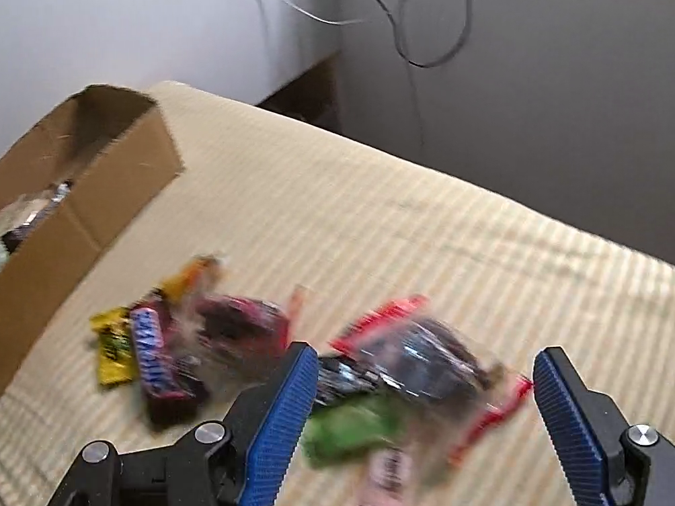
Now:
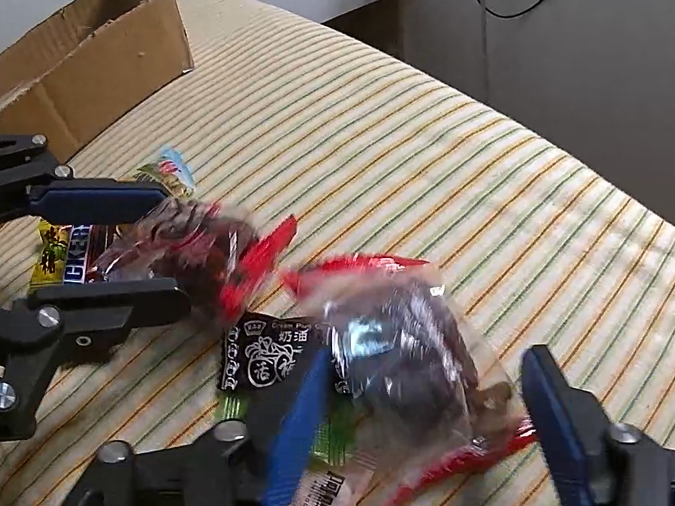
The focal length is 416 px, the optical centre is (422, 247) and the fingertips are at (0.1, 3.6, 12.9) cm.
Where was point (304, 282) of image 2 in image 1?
[348, 339]
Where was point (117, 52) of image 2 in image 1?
[124, 166]
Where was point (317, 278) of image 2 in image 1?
[356, 334]
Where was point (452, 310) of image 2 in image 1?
[446, 324]
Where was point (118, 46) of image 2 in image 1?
[124, 161]
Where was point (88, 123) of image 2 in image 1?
[106, 231]
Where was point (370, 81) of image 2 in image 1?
[341, 166]
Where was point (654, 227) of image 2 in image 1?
[573, 239]
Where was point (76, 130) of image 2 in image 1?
[98, 238]
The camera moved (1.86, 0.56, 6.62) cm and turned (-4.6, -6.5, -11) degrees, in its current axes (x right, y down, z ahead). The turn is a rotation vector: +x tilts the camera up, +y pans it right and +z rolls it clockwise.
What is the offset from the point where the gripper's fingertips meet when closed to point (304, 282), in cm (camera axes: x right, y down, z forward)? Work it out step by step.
Match in image 1: (348, 339)
Lens distortion: small
Without the rotation = (348, 339) rotated by (4.6, 6.5, 11) degrees = (384, 293)
Shift in x = 384 − 304 = 80 px
Pixels from centre = 384 − 422 = -38 px
Depth = (focal length × move right − pixels from centre × move ahead) ÷ shift = (416 × 1.86 − (-38) × 6.62) ÷ 80 = (773.76 − (-251.56)) ÷ 80 = 1025.32 ÷ 80 = 12.8 cm
Right of the camera = (x − centre x) × depth ÷ focal length = (304 − 422) × 12.8 ÷ 416 = -3.6 cm
Down from the camera = (y − centre y) × depth ÷ focal length = (282 − 247) × 12.8 ÷ 416 = 1.1 cm
From the fingertips = (right, down, depth) − fingertips = (-3.6, 1.1, 12.8) − (0.1, 3.6, 12.9) = (-3.7, -2.5, -0.1) cm
Between the fingers? no
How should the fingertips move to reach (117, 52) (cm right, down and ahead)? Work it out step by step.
Match in image 1: (124, 166)
Lens distortion: too large to triangulate
Depth ≈ 17.9 cm
Right of the camera ≈ -18.3 cm
Down from the camera ≈ -11.7 cm
From the fingertips = (right, down, depth) − fingertips = (-18.3, -11.7, 17.9) − (0.1, 3.6, 12.9) = (-18.4, -15.3, 5.0) cm
Between the fingers? no
